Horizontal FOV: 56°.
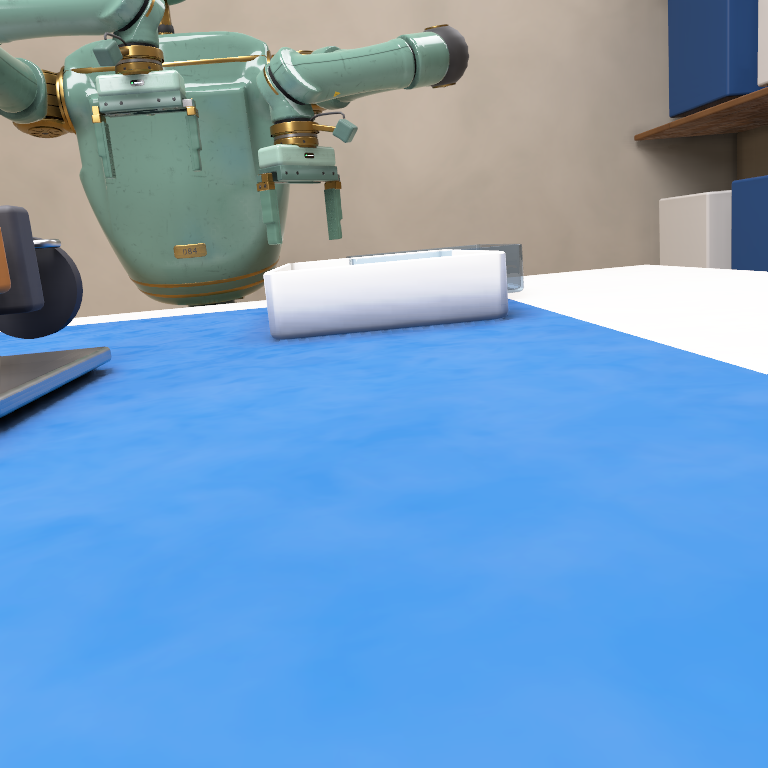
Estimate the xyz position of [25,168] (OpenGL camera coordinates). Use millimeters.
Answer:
(-1088, 654, -2208)

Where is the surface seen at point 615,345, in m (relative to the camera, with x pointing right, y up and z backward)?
(0.123, 0.020, -0.386)

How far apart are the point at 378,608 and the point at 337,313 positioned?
1.355 feet

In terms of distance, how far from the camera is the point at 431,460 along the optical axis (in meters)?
0.216

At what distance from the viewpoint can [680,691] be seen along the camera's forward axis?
101 mm

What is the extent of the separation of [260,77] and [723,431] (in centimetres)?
94.1

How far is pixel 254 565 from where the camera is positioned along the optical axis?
154 millimetres

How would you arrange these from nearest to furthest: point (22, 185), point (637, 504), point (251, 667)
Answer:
point (251, 667), point (637, 504), point (22, 185)

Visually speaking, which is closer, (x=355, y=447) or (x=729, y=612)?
(x=729, y=612)

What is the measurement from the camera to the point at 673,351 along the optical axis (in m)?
0.354

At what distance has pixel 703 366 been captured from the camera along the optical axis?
313 mm

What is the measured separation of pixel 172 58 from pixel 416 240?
3.806 feet

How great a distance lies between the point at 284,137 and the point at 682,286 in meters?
0.574

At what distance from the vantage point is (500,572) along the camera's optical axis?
141mm

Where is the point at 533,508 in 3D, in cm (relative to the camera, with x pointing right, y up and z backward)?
(3.5, -2.9, -17.2)

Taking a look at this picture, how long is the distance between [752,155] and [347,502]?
2.500 m

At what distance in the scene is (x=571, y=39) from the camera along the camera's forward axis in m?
2.253

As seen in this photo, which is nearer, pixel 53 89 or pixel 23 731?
pixel 23 731

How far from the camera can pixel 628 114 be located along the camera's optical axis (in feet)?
7.572

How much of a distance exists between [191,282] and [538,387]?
1.176 metres

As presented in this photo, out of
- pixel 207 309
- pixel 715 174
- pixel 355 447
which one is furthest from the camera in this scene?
pixel 715 174

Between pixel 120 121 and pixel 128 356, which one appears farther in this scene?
pixel 120 121

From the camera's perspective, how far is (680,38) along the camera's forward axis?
2128 mm
